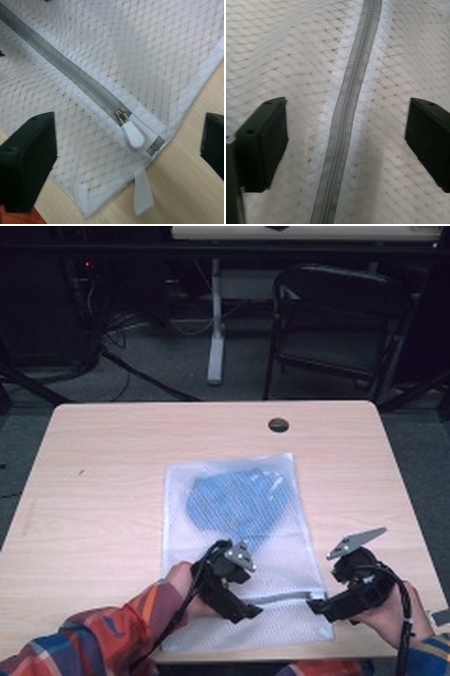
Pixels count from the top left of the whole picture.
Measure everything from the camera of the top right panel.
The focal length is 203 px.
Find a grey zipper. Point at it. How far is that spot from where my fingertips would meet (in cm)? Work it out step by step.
Where the fingertips would meet: pixel (351, 115), depth ≈ 11.2 cm
Grey zipper: pixel (347, 112), depth ≈ 12.5 cm
Forward = object depth − fingertip depth = 12.5 − 11.2 = 1.3 cm
Right of the fingertips ≈ -0.1 cm
Down from the fingertips ≈ -0.2 cm
Straight-line distance = √(forward² + right² + down²) = √(1.3² + (-0.1)² + (-0.2)²) = 1.3 cm
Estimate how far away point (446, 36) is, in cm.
15.4
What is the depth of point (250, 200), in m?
0.10
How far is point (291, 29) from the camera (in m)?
0.14
